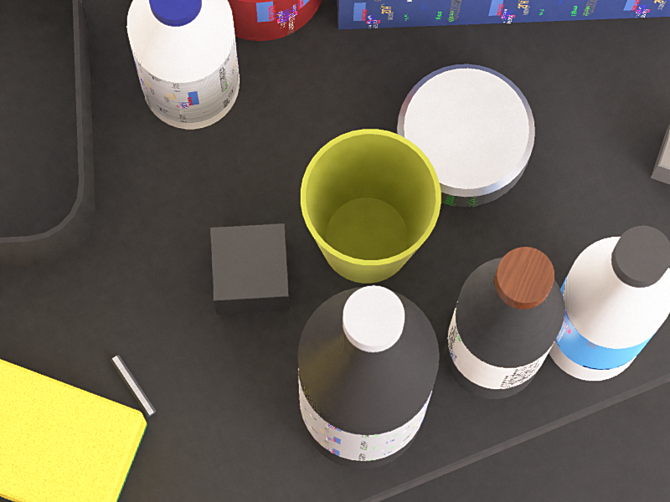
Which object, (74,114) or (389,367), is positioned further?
(74,114)

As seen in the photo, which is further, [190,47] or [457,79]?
[457,79]

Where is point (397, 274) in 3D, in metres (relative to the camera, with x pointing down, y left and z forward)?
(0.015, -0.039, 1.451)

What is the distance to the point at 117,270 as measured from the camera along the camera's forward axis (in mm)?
1450

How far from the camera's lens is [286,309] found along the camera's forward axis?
56.71 inches

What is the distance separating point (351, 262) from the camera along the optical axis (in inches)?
52.73

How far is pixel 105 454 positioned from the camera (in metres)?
1.386

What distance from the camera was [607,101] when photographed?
147.6 centimetres

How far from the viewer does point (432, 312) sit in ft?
4.744

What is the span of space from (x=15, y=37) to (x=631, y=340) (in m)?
0.449

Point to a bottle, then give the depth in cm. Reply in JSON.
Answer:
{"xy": [366, 376], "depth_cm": 120.3}

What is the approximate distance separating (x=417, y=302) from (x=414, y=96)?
128mm

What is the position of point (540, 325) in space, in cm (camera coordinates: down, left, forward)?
(4.1, -11.2, 127.6)

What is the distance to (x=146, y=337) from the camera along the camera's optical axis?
4.728 ft

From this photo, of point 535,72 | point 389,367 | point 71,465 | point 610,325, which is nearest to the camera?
point 389,367

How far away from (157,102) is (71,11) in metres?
0.100

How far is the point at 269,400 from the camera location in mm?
1433

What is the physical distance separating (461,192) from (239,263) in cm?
14.4
